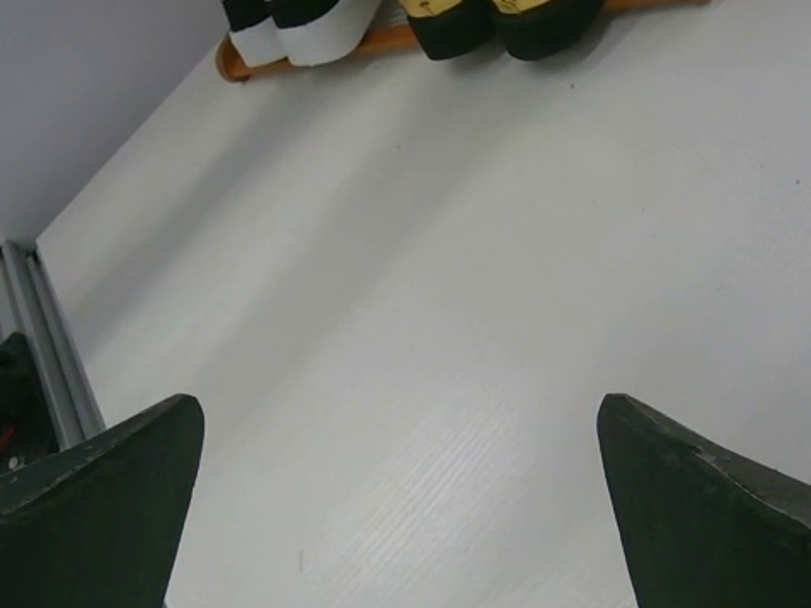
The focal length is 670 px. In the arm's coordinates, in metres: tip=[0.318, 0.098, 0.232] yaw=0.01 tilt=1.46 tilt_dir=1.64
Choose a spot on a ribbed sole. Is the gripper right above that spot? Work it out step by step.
Ribbed sole: at (546, 29)
Going straight down, the gripper lands at: (620, 588)
Offset right in the image: about 0.020 m, after correcting for the viewing angle (in raw pixels, the point is left of the landing spot)
Offset up in the image: about 0.346 m
Image right, in the arm's axes = (cos(yaw), sin(yaw)) = (cos(0.01), sin(0.01)) = (1.000, 0.010)
Image up, in the arm's axes = (-sin(yaw), cos(yaw)) = (-0.010, 1.000)
Move = offset right * image right + offset up * image up = 0.020 * (1.000, 0.010) + 0.346 * (-0.010, 1.000) = (0.017, 0.346) m
New position = tip + move = (0.318, 0.098) + (0.017, 0.346) = (0.335, 0.444) m
Length of the move = sqrt(0.017^2 + 0.346^2) = 0.346 m
Lined up (within 0.02 m)? 0.346 >= 0.02, so no
